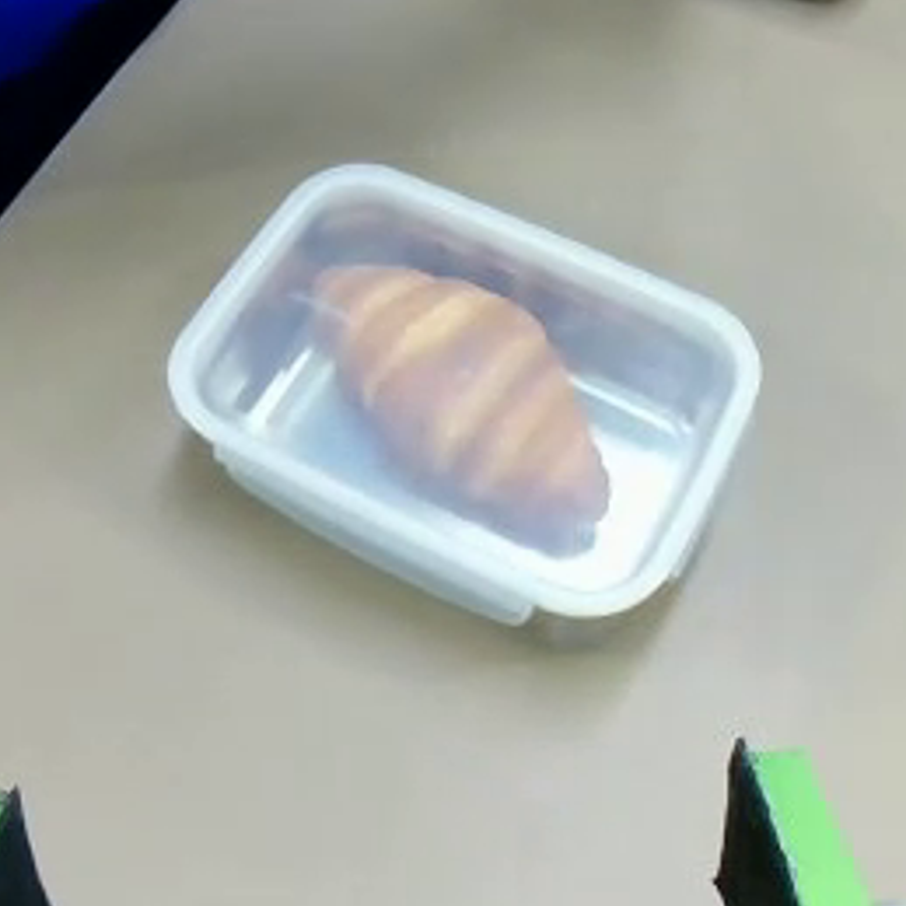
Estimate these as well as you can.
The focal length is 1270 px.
1. How long is the lidded croissant at its longest point? Measure in m. Tell me briefly.
0.135 m or so.
2. Is the width of the lidded croissant above 0.14 m? Write 1 for yes and 0 for no.
0
3. From where this photo was taken, how far away is the lidded croissant? Measure in m. Tell me briefly.
Somewhere near 0.459 m.
